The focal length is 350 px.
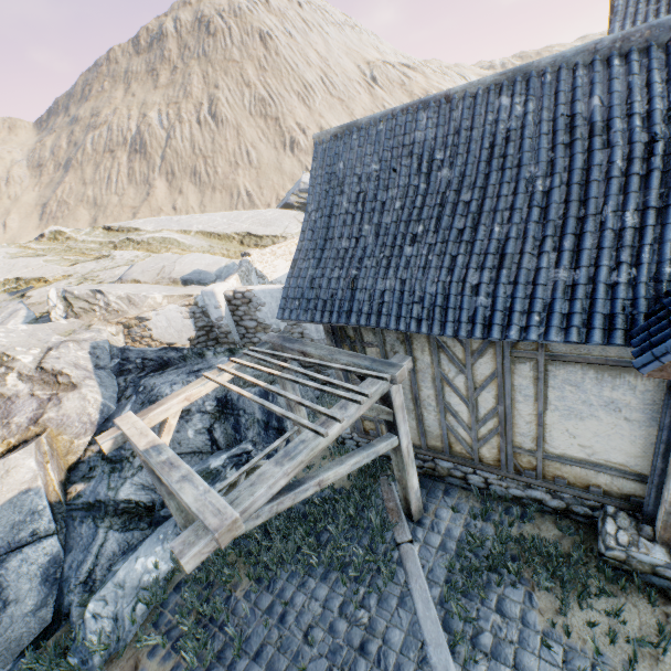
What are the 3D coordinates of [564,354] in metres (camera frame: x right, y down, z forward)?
(3.00, 0.25, 4.60)

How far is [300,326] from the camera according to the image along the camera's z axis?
11021 mm

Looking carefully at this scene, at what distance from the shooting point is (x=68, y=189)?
5770cm

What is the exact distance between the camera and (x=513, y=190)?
490 centimetres

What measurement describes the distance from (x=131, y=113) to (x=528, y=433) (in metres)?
81.4

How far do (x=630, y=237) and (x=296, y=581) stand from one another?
6.67 metres

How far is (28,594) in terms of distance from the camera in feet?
20.5

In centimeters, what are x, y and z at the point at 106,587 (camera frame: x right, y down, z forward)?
(-374, 412, 587)

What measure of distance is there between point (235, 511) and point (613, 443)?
496cm

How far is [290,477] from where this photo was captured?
3861mm

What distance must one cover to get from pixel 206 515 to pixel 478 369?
416 cm

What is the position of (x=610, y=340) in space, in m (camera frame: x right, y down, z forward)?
(2.98, 0.05, 3.79)

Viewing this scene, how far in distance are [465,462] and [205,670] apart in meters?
4.94

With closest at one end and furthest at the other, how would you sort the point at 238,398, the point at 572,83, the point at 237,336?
1. the point at 572,83
2. the point at 238,398
3. the point at 237,336

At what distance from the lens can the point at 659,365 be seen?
3.17 meters

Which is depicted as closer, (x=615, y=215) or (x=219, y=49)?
(x=615, y=215)

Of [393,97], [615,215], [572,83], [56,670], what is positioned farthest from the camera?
[393,97]

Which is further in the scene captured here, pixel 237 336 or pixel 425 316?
pixel 237 336

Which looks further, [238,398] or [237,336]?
[237,336]

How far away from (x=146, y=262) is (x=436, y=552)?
1501 centimetres

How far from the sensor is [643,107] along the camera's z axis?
13.7 feet

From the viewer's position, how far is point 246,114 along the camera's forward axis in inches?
2313

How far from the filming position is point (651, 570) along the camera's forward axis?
179 inches
